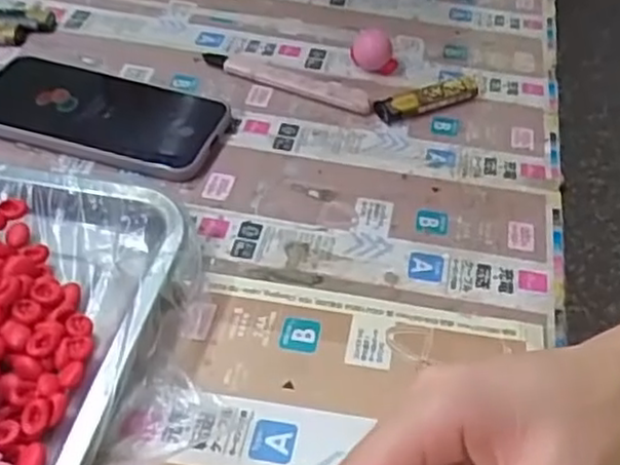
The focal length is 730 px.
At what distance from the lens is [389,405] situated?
0.362 metres

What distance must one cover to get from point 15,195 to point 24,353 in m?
0.105

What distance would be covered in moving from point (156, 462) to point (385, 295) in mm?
146

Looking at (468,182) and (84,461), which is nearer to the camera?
(84,461)

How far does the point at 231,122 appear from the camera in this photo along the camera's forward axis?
1.671ft

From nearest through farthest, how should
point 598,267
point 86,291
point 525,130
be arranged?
point 86,291, point 525,130, point 598,267

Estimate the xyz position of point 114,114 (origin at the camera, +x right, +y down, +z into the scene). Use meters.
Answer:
(-0.129, -0.079, 0.494)

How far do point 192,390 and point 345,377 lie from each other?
75 millimetres

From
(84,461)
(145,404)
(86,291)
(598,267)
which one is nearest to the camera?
(84,461)

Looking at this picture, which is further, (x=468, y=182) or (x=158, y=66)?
(x=158, y=66)

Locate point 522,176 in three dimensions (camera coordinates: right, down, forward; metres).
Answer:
(0.143, -0.038, 0.475)

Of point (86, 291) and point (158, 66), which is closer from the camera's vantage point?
point (86, 291)

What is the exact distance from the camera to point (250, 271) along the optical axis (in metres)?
0.418

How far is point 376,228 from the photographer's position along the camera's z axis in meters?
0.442

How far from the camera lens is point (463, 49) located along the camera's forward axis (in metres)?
0.579

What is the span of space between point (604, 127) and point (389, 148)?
1.370 m

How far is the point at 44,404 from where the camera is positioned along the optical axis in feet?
1.133

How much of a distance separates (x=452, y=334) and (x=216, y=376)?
125 millimetres

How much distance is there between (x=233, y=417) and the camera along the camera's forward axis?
35.7cm

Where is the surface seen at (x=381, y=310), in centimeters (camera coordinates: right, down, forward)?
(3.9, 4.3, 39.9)

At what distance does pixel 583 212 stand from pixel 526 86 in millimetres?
1022

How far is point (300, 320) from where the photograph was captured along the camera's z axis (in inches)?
15.47

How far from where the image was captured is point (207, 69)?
55.0cm
